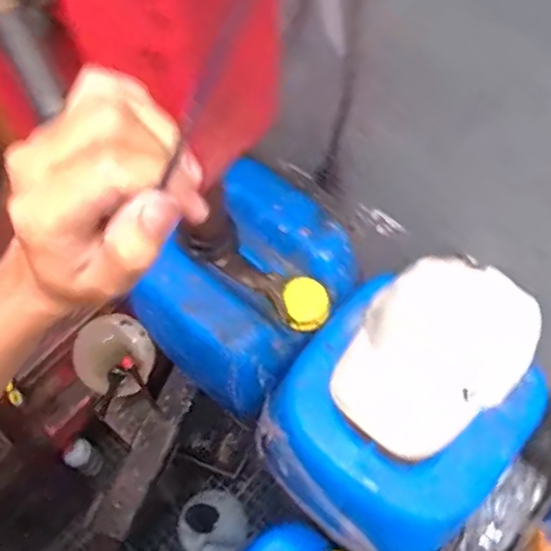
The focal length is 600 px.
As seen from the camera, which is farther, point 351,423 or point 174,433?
point 174,433

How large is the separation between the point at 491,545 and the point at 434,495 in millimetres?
159

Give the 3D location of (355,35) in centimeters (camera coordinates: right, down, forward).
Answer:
(7.3, -22.3, 57.3)

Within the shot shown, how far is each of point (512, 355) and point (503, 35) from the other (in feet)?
1.14

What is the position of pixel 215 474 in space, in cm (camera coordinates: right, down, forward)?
(-14.3, 47.6, 139.1)

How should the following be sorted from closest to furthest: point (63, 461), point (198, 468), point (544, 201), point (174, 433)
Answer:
point (544, 201), point (174, 433), point (63, 461), point (198, 468)

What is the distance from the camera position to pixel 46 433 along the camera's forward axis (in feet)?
3.63

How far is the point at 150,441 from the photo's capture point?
114.0cm

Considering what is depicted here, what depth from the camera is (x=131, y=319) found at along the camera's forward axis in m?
1.09

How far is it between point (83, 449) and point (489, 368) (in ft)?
3.14

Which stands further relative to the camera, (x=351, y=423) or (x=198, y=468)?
(x=198, y=468)

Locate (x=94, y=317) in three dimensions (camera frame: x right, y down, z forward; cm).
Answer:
(-33.1, 7.8, 106.5)

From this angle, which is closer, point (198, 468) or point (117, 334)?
point (117, 334)

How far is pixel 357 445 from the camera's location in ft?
2.27

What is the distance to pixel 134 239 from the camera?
0.23 meters

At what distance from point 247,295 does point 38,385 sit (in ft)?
1.61

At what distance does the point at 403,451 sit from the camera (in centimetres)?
67.3

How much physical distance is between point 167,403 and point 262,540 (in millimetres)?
324

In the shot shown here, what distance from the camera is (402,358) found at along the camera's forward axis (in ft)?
2.36

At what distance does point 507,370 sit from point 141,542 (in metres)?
1.00

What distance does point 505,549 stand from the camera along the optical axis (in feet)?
2.40

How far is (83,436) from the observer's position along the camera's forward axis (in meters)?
1.37

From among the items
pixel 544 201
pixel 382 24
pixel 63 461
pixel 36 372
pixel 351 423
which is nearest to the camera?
pixel 382 24
